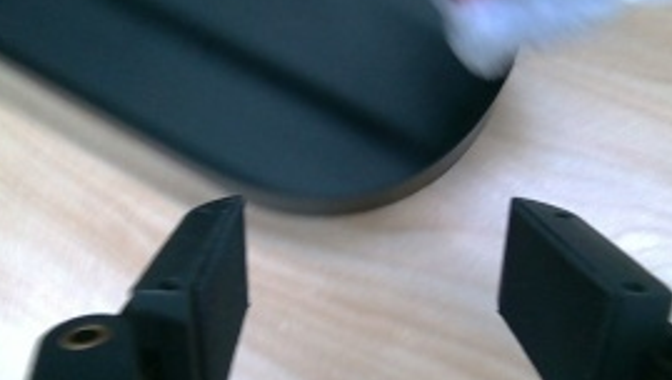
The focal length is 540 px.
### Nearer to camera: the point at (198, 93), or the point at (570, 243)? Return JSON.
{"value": "point at (570, 243)"}

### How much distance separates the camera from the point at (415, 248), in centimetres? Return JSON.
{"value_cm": 20.6}

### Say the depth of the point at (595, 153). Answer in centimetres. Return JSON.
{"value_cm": 21.3}

